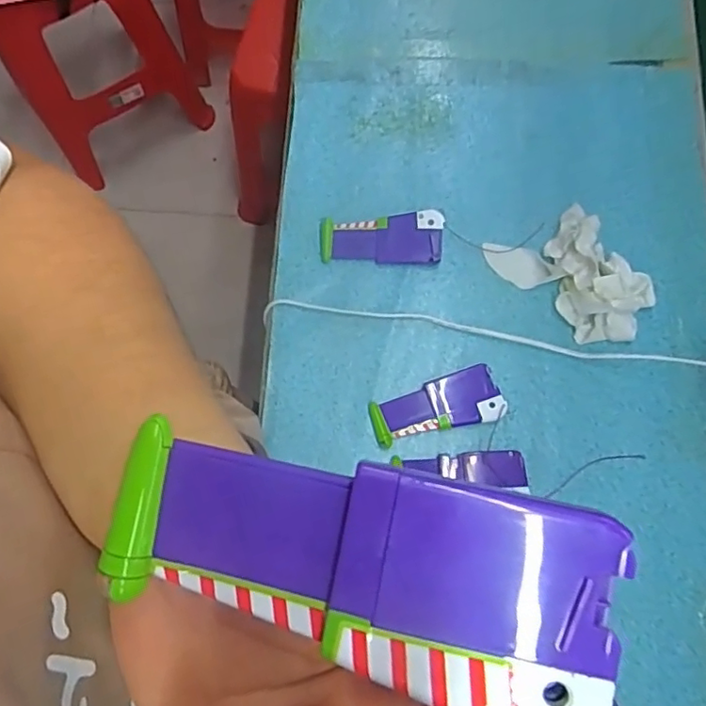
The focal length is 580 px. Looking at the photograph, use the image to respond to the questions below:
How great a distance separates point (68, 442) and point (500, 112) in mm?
571

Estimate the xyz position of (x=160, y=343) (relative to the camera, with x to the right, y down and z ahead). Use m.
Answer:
(-0.071, -0.004, 0.214)

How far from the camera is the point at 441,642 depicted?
0.128 metres

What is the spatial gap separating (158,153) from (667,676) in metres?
1.424

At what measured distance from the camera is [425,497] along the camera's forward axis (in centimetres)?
13.1

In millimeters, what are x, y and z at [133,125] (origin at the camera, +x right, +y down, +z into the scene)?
(-549, -568, 1457)

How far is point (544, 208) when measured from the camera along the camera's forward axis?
58.8cm

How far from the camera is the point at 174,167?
1.422 m

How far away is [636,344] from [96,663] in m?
0.522

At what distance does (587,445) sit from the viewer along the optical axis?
532 millimetres

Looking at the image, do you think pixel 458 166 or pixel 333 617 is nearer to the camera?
pixel 333 617

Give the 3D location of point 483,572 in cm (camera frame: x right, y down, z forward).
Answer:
(2.9, 4.9, 13.0)

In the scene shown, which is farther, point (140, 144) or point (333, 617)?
point (140, 144)

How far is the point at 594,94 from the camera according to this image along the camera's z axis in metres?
0.616

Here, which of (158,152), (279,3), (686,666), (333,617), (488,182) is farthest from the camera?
(158,152)

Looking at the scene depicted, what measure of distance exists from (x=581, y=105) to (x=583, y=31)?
0.093 m

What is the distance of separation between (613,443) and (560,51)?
42.2 cm

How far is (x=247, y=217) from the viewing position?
4.600 feet

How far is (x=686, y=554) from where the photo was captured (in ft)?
1.658

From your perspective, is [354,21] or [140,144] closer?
[354,21]

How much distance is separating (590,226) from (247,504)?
19.83 inches

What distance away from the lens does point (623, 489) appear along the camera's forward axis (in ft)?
1.712

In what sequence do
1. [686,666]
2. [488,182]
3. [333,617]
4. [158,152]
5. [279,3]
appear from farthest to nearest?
1. [158,152]
2. [279,3]
3. [488,182]
4. [686,666]
5. [333,617]
